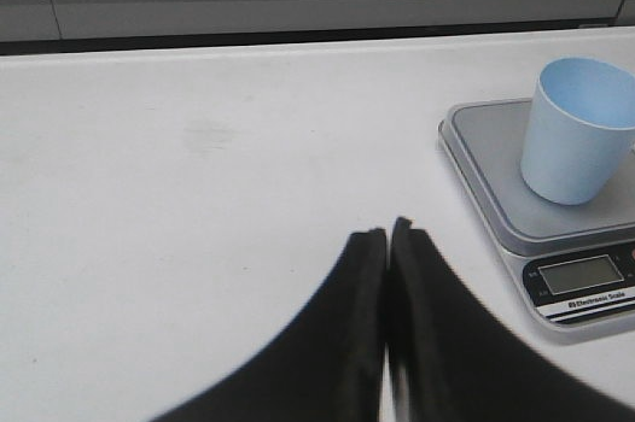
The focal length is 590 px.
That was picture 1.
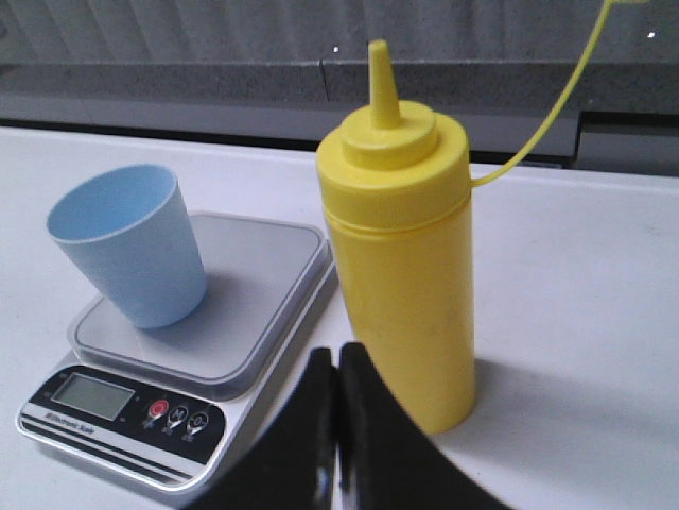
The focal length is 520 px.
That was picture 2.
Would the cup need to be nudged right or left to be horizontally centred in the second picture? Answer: right
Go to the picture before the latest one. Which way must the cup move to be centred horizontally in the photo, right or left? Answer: left
